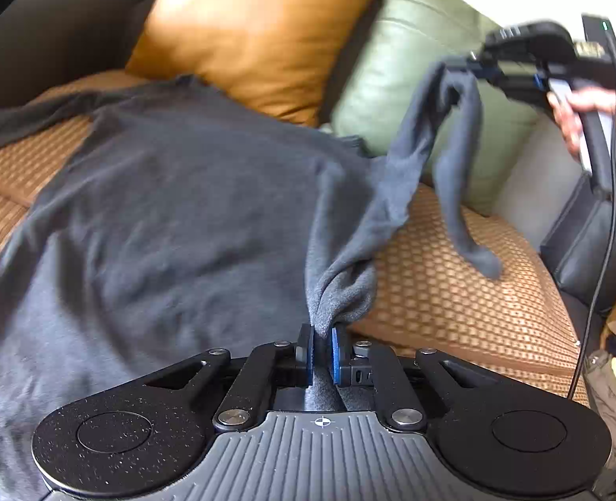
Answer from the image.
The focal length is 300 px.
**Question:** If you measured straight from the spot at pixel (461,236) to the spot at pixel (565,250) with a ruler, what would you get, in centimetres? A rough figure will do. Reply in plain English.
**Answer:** It's about 53 cm.

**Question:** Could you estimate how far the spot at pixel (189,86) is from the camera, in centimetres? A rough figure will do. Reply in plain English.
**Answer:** Looks like 41 cm.

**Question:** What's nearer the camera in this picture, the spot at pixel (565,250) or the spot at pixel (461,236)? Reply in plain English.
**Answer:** Looks like the spot at pixel (461,236).

